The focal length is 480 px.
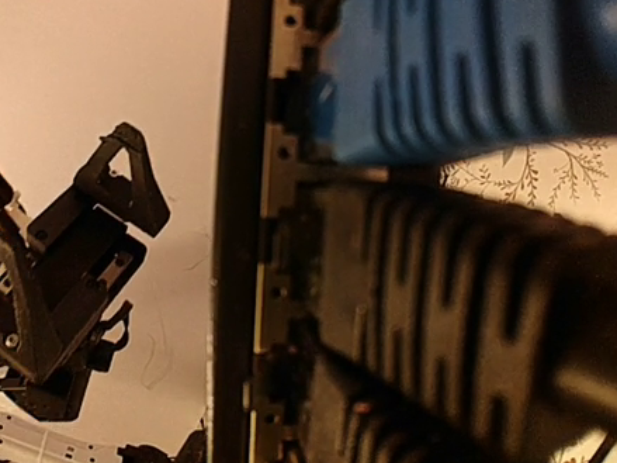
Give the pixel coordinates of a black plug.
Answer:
[458, 290]

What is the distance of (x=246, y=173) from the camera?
0.065 m

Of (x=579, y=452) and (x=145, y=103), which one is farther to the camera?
(x=145, y=103)

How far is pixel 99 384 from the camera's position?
73.2 centimetres

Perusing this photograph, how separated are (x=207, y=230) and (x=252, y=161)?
68.6cm

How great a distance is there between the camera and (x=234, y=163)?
0.065m

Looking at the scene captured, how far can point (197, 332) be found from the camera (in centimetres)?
76.6

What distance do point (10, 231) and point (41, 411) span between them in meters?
0.173

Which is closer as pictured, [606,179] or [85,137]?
[606,179]

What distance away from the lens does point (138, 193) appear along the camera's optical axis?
0.898ft

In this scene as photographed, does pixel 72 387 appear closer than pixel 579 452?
No

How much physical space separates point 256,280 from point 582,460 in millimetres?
251

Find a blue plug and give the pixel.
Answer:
[472,37]

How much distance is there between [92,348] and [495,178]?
13.92 inches

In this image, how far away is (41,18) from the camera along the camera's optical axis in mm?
589

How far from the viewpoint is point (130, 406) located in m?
0.756

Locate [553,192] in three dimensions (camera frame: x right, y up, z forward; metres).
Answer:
(0.181, 0.027, 0.323)

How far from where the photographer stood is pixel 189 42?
0.667 m

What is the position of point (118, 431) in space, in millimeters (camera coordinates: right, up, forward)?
(-332, -361, 759)
